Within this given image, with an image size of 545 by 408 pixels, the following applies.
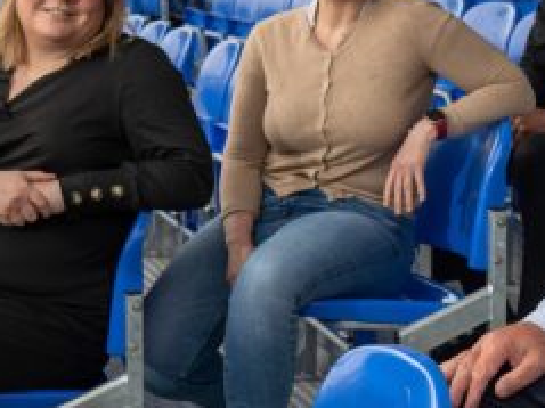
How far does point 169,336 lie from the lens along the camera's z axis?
3.68 m

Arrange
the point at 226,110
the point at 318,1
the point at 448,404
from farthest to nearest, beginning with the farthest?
the point at 226,110, the point at 318,1, the point at 448,404

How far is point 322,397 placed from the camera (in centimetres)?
208

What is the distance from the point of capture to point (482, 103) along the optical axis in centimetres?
378

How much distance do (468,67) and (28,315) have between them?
1.06 metres

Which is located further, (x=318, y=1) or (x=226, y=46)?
(x=226, y=46)

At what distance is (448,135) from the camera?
3.73 meters

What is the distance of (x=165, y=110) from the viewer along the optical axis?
135 inches

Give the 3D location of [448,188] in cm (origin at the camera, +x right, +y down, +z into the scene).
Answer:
(36, -3, 391)

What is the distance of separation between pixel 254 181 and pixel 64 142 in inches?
21.2

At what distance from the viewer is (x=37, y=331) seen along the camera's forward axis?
3297 mm

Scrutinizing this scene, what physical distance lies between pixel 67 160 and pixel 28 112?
0.12 m

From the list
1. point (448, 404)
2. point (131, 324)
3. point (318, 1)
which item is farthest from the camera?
point (318, 1)

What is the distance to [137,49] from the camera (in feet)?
11.5

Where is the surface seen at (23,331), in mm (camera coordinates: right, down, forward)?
(-422, 218, 3285)

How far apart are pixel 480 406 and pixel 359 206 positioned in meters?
1.39

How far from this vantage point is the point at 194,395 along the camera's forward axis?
3.75 meters

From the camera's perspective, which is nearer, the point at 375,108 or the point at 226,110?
the point at 375,108

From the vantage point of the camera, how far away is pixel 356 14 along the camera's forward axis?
12.7 feet

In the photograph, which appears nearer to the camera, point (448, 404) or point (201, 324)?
point (448, 404)

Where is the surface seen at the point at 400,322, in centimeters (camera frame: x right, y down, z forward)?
(24, 23, 363)

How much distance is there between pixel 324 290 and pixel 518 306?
0.89 metres

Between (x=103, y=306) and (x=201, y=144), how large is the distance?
34cm
